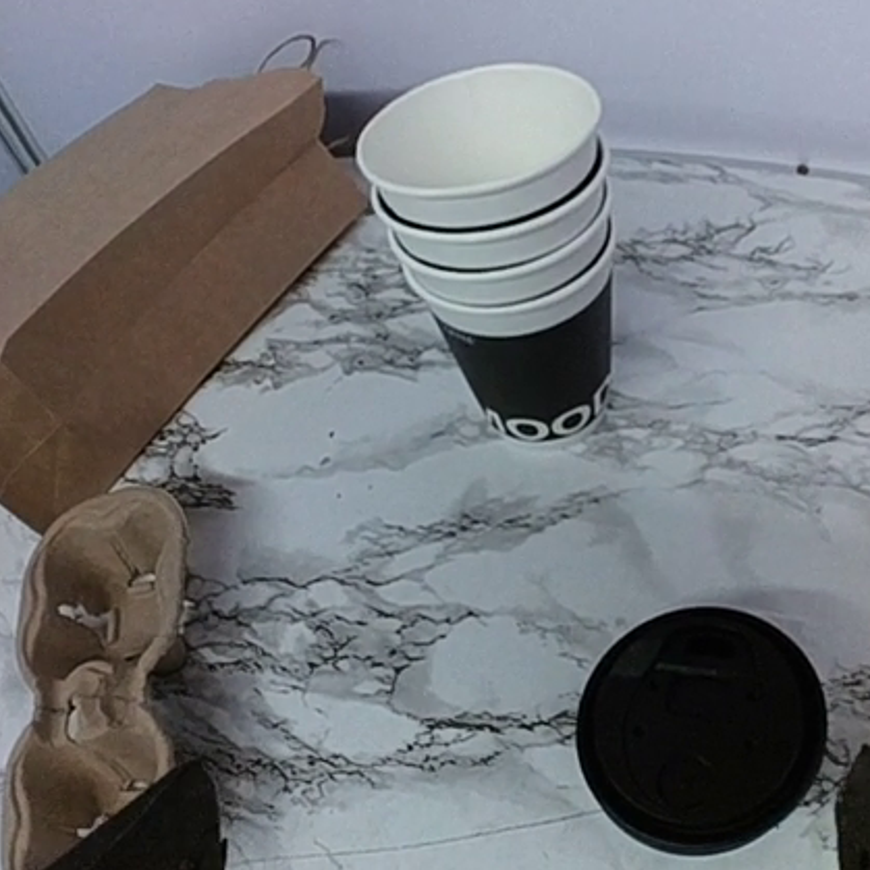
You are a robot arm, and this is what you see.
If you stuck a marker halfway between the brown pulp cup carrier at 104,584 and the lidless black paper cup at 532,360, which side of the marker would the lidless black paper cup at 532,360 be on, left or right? right
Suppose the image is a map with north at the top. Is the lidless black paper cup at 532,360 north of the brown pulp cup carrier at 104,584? yes
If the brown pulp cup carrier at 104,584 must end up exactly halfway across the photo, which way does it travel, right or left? right
